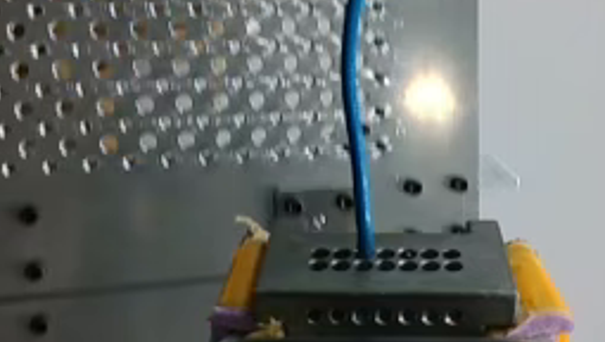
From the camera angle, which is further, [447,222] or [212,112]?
[447,222]

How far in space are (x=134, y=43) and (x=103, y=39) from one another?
0.051 ft

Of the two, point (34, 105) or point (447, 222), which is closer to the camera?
point (34, 105)

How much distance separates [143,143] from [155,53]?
0.162 feet

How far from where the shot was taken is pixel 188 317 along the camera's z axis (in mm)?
417

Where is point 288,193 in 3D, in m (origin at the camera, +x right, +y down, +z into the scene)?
(-0.008, 0.013, 0.415)

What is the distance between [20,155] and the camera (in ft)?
1.29

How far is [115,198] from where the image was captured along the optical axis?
0.40 metres

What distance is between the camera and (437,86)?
41.7 centimetres

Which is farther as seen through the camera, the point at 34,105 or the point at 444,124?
the point at 444,124

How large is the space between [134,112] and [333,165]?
0.11 metres

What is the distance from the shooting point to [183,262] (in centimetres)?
41.3

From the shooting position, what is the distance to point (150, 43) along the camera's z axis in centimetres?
39.4

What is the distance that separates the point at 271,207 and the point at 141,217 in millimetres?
71

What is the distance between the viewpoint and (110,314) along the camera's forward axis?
411mm

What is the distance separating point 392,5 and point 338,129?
7.8 cm

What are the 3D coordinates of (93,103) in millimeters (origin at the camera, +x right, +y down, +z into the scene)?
(-110, -36, 395)

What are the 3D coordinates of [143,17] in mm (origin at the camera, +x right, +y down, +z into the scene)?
(-84, -82, 392)

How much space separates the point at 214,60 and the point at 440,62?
13.0 cm

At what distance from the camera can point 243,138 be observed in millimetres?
407

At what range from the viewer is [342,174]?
1.369 ft
